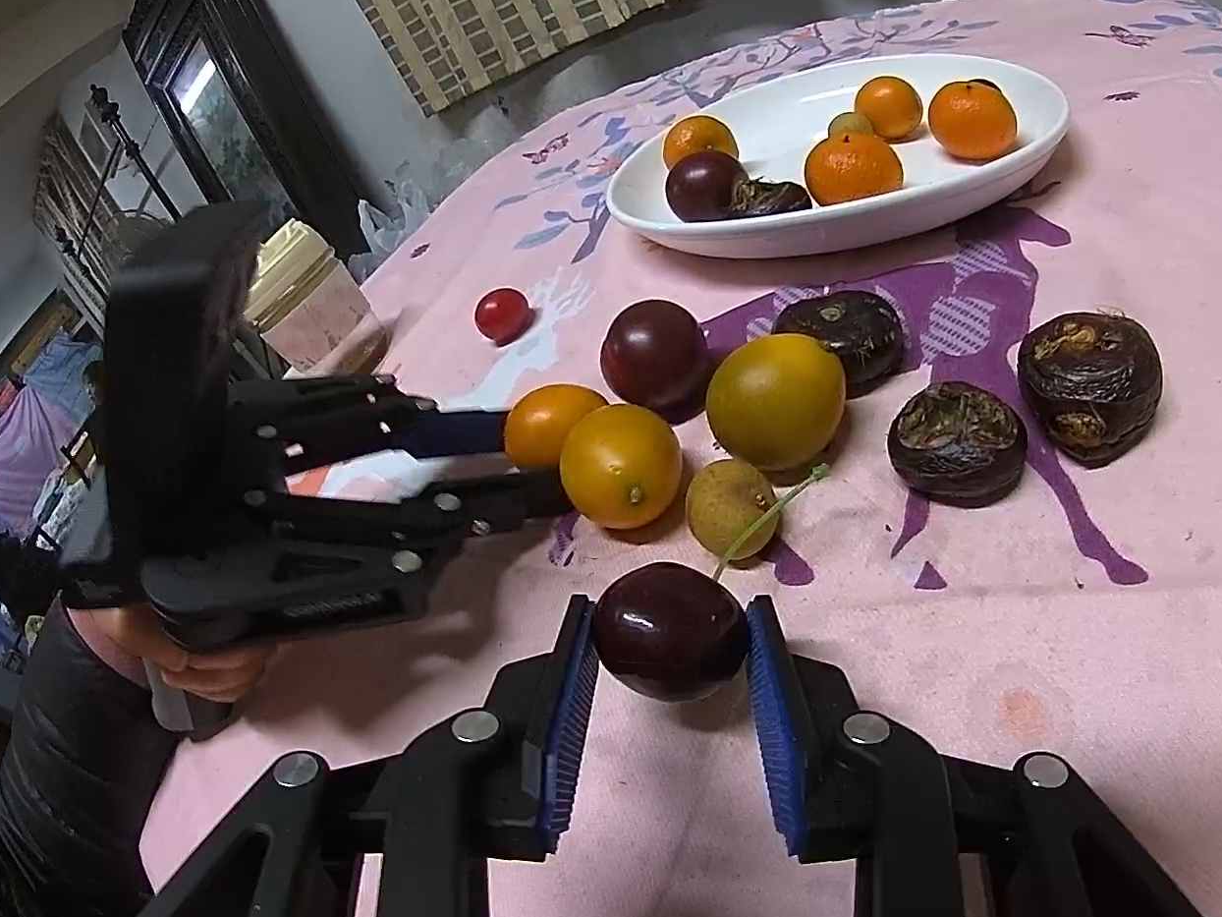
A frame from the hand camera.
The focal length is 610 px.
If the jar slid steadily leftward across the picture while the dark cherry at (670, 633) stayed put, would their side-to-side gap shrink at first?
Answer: No.
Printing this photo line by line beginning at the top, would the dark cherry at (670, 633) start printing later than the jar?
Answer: Yes.
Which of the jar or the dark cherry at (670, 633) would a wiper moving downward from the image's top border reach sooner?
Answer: The jar.
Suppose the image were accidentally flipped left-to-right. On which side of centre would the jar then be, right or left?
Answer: Right.
